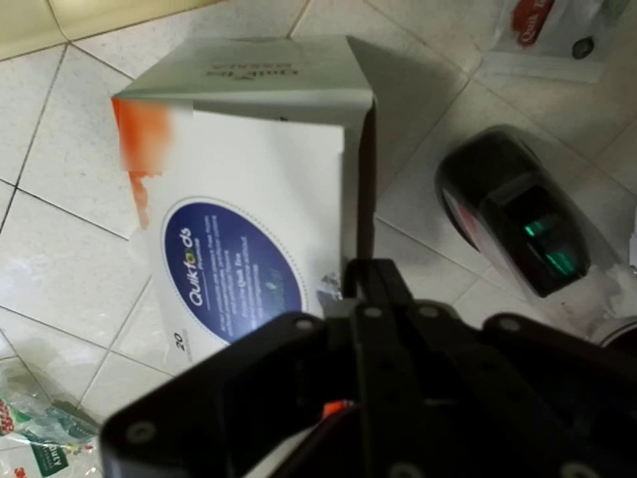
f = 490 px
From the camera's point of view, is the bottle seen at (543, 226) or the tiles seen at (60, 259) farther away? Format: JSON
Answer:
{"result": "tiles"}
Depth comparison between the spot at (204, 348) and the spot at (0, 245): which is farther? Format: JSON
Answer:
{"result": "spot at (0, 245)"}
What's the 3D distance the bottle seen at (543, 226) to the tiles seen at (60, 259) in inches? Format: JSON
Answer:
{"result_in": 12.6}
